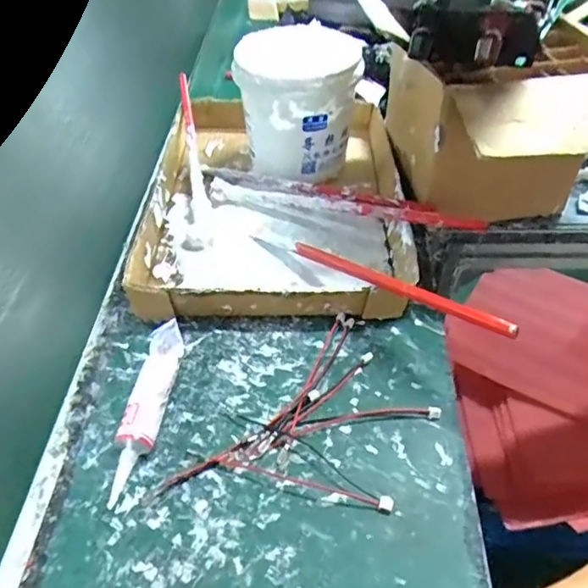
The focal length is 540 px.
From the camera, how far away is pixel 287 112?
1.677ft

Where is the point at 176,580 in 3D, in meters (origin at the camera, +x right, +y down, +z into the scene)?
(-0.068, 0.166, 0.312)

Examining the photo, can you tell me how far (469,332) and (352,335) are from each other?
0.535m

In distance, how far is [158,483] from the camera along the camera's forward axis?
352mm

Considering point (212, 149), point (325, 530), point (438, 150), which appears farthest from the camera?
point (212, 149)

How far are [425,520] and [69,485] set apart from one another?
0.230 m

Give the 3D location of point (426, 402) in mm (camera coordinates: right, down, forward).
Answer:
(95, 77, 386)

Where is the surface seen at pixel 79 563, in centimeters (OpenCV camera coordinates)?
(-12.8, 16.1, 32.0)

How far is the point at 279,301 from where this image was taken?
1.413 ft

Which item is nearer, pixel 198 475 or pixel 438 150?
pixel 198 475

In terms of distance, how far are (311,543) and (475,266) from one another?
0.351 metres

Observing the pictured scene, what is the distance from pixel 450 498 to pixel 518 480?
0.525 m

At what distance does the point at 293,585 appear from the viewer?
0.308 meters

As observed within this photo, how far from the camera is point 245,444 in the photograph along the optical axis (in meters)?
0.365

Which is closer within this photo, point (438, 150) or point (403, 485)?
point (403, 485)

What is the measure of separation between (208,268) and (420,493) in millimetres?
263

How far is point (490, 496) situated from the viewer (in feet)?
2.598

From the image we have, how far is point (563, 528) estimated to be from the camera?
2.433 ft

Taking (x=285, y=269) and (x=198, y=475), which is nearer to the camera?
(x=198, y=475)

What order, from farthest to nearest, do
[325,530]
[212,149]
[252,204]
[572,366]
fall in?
[572,366], [212,149], [252,204], [325,530]

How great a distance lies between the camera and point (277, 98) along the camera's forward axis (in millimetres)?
501

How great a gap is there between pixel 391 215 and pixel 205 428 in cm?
24.7

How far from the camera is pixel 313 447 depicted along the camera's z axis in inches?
14.32
